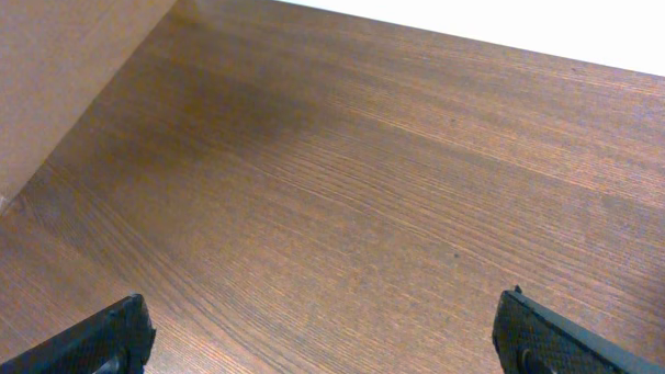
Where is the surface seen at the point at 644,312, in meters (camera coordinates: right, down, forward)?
(0.246, 0.099, 0.283)

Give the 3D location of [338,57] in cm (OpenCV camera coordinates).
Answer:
(0.7, -16.6, 45.7)

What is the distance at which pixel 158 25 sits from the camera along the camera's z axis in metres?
0.56

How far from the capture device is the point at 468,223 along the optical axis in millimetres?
337

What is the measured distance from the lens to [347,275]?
0.34m

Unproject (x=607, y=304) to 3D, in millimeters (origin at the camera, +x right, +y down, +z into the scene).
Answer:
(222, 95, 290)

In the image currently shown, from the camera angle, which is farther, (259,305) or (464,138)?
(464,138)

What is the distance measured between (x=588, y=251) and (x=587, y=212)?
37mm

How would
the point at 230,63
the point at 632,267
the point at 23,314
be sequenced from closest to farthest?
the point at 632,267
the point at 23,314
the point at 230,63

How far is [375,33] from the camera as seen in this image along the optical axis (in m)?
0.46

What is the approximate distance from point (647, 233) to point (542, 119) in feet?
0.45

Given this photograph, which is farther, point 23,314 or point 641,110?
point 23,314

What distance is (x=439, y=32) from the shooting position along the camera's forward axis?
1.459 feet

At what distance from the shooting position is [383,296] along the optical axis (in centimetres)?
32.3

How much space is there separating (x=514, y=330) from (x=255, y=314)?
11.39 inches

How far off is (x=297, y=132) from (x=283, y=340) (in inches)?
8.87

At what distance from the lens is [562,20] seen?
14.51 inches

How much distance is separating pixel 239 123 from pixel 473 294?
0.32 meters

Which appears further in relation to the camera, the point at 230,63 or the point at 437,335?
the point at 230,63

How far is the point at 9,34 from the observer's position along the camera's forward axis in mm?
401

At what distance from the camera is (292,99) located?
0.44 m

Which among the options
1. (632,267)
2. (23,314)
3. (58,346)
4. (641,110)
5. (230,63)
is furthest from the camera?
(230,63)

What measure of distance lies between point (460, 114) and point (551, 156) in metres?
0.10
